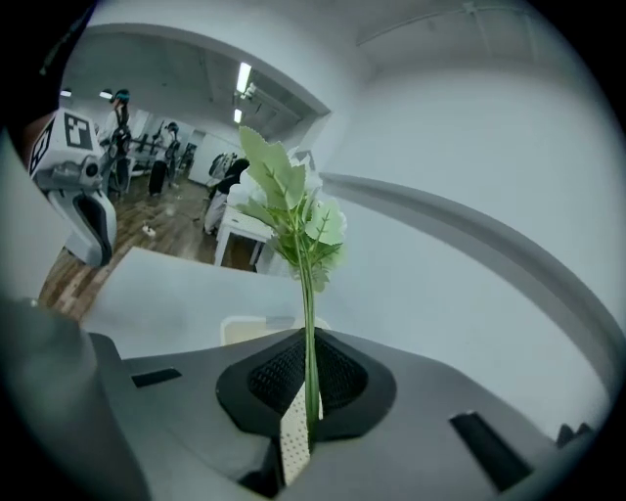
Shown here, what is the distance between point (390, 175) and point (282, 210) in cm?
89.9

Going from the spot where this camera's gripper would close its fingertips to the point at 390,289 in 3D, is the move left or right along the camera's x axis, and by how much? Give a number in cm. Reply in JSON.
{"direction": "right", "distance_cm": 43.8}

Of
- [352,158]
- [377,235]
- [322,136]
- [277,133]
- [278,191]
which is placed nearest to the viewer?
[278,191]

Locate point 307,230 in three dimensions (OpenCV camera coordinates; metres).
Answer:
(-0.006, -0.020, 0.135)

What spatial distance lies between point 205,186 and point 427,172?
601.0 cm

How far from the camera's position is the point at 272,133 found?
4.051 meters

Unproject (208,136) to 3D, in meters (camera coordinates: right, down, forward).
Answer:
(-3.454, -3.830, 3.482)

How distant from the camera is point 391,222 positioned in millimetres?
847

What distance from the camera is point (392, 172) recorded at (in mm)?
749

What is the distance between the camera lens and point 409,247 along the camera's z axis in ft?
2.400

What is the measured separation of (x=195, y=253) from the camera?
5.042 feet

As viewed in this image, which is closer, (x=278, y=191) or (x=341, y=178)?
(x=278, y=191)

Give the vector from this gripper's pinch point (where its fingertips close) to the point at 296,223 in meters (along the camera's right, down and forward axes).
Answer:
(-0.008, -0.079, 0.023)

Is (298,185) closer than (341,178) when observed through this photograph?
Yes

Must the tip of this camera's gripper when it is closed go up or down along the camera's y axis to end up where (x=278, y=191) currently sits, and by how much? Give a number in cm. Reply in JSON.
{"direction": "up", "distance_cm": 10.5}

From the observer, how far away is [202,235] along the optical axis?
1.956 meters

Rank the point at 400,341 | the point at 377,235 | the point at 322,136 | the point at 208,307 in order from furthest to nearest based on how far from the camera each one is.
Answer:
1. the point at 322,136
2. the point at 377,235
3. the point at 400,341
4. the point at 208,307

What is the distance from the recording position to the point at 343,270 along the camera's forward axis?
1047 mm

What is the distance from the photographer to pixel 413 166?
653 mm

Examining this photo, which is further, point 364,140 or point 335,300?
point 364,140

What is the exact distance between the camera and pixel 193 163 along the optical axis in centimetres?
367.9

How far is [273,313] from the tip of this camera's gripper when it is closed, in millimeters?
442

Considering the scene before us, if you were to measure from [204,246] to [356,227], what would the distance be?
197.6 cm

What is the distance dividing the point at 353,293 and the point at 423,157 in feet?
3.009

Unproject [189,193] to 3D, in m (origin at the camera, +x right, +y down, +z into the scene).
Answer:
(-3.246, -1.551, 3.016)

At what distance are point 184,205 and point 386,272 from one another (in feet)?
11.655

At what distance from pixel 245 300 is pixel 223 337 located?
297mm
